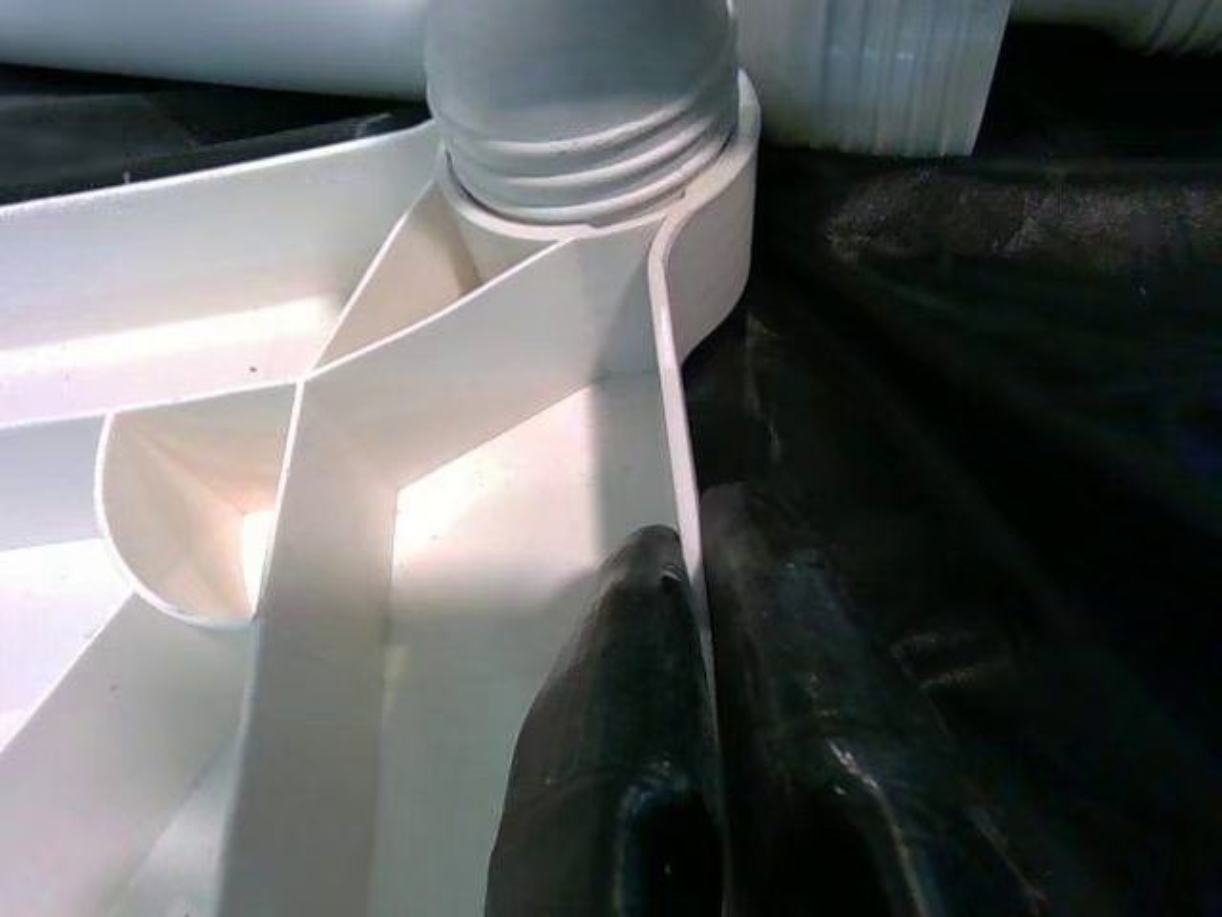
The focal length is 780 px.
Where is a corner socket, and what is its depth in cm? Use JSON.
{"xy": [583, 182], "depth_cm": 12.1}
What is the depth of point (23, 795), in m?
0.111
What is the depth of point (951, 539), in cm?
12.6
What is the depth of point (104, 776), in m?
0.117
